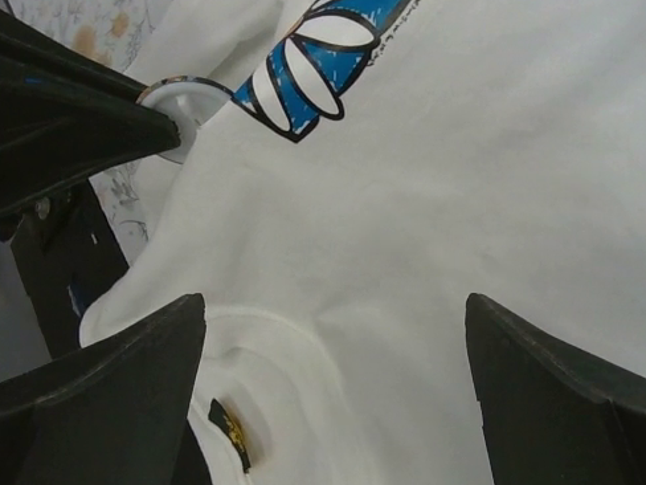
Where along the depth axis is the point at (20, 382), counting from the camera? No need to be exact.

83 millimeters

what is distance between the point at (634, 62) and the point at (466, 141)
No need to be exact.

66 millimeters

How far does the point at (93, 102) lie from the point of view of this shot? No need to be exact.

176 millimeters

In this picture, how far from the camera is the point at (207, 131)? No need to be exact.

203 millimeters

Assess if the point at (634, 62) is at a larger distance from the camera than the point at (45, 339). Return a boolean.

False

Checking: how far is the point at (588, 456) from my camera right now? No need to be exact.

74 millimeters

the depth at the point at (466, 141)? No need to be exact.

217 millimeters

